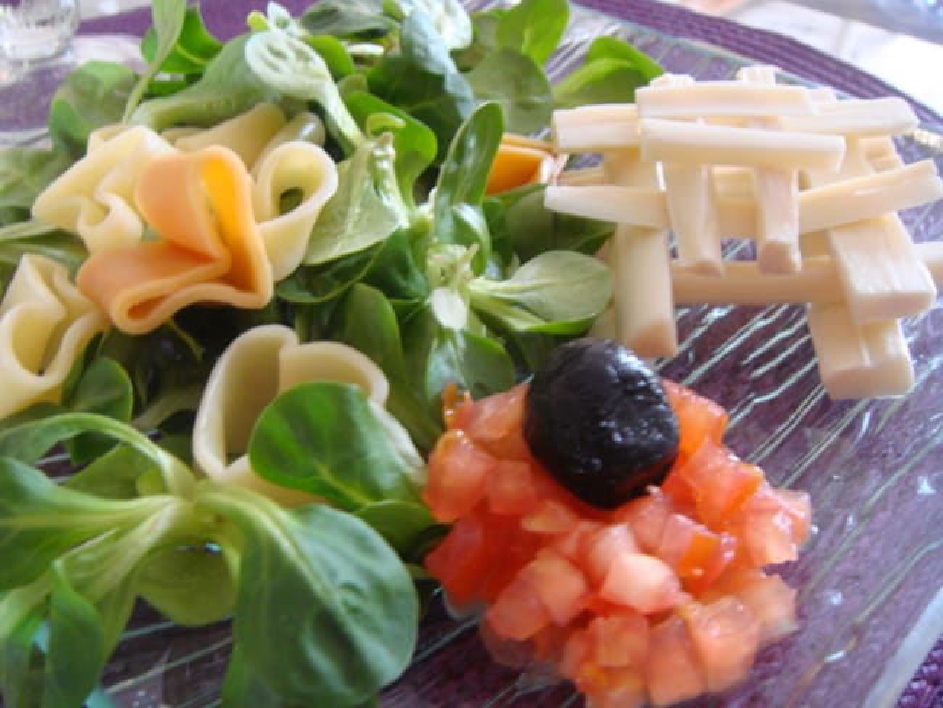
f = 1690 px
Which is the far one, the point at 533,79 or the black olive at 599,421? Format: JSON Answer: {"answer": "point at 533,79"}
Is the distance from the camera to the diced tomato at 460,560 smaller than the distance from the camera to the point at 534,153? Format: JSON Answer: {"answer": true}
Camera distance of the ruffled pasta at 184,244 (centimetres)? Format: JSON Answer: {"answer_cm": 24}
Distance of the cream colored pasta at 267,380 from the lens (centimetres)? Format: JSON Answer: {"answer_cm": 24}
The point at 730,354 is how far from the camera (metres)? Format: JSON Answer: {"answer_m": 0.26}
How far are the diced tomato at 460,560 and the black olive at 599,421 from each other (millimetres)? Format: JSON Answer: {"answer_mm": 25}
